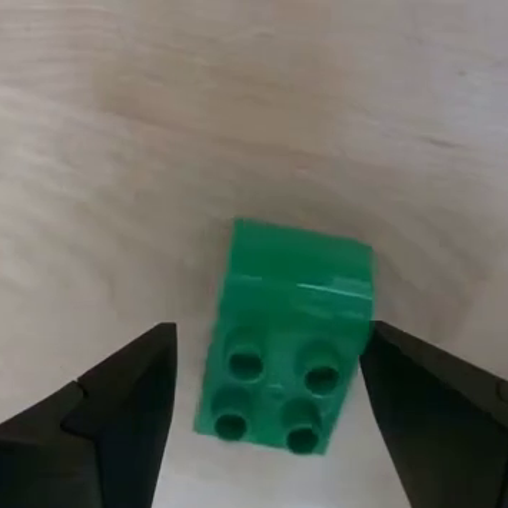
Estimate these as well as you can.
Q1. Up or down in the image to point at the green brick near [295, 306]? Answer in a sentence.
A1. To be aimed dead at the green brick near [295, 306], I should move in my camera view up.

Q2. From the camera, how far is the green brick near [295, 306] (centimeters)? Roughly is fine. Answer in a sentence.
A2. The image puts the green brick near [295, 306] at a depth of 9 cm.

